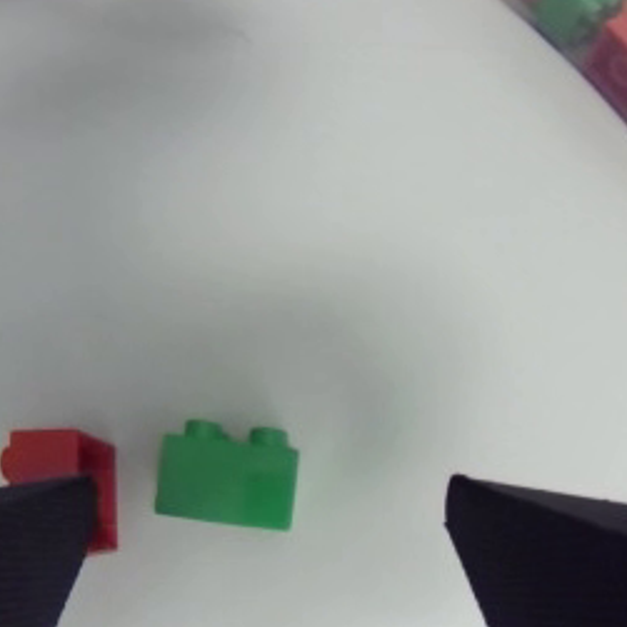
Suppose the green brick @ [228, 473] leans over sideways onto the loose red brick @ [58, 458]. Which side of the green brick @ [228, 473] should be propped, right or left, camera's view?
left
From this camera angle, which side of the loose red brick @ [58, 458] should you search to find the green brick @ [228, 473]: right or left?
right
